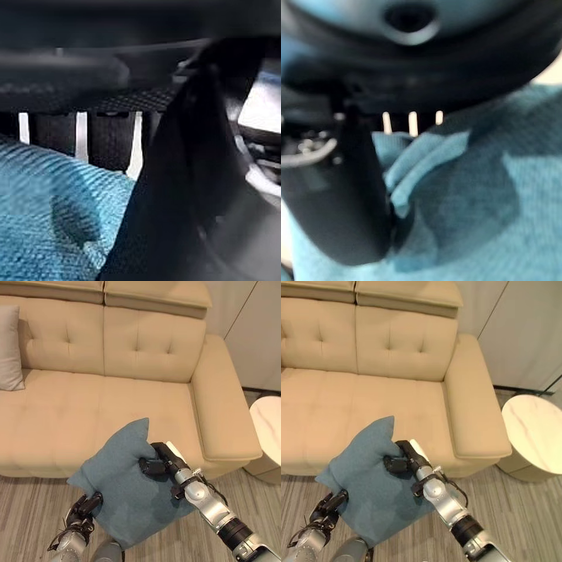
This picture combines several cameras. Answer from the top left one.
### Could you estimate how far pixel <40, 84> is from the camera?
about 7.5 centimeters

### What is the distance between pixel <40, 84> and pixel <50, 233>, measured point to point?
about 3.3 centimeters

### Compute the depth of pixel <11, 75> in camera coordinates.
about 6.9 centimeters

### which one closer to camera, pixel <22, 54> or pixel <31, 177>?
pixel <22, 54>

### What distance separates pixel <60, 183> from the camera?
about 8.9 centimeters

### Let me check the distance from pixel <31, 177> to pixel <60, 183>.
about 0.7 centimeters

